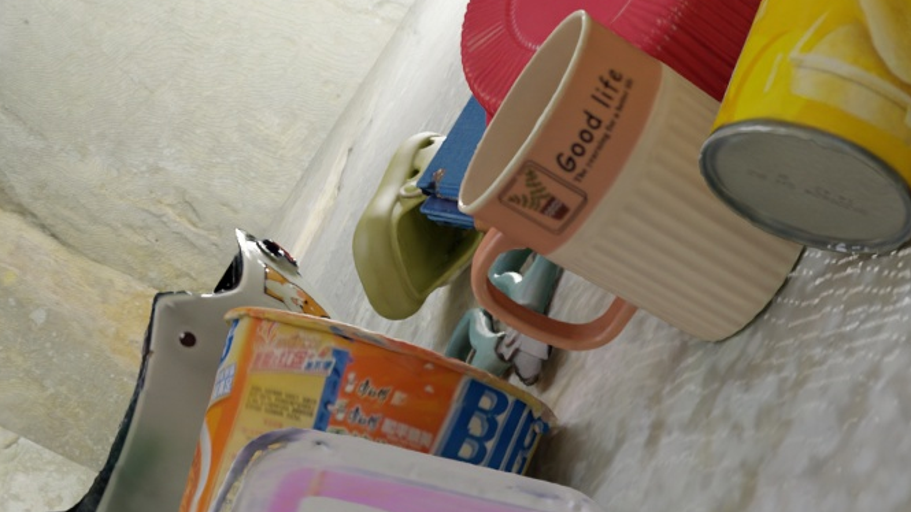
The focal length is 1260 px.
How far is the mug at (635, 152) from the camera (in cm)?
46.4
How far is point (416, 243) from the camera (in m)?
0.827
